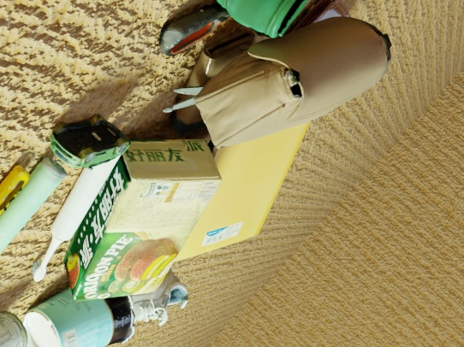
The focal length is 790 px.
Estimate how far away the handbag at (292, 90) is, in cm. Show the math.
Opposite edges: (193, 105), (389, 41)
Real span across the view ≈ 21.3 cm
Span in pixels = sqrt((389 - 193)^2 + (105 - 41)^2) = 206 px
Depth = focal length * real span / span in pixels = 790 * 21.3 / 206 = 81.7 cm
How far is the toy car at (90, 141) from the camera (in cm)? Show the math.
Opposite edges: (52, 152), (124, 134)
Real span across the view ≈ 6.9 cm
Span in pixels = sqrt((124 - 52)^2 + (152 - 134)^2) = 74 px
Depth = focal length * real span / span in pixels = 790 * 6.9 / 74 = 73.7 cm
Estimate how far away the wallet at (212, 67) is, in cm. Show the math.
Opposite edges: (248, 30), (181, 135)
Real span across the view ≈ 14.0 cm
Span in pixels = sqrt((248 - 181)^2 + (135 - 30)^2) = 125 px
Depth = focal length * real span / span in pixels = 790 * 14.0 / 125 = 88.5 cm
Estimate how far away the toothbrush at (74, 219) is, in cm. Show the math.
Opposite edges: (101, 163), (33, 280)
Real span across the view ≈ 14.6 cm
Span in pixels = sqrt((101 - 33)^2 + (280 - 163)^2) = 135 px
Depth = focal length * real span / span in pixels = 790 * 14.6 / 135 = 85.4 cm
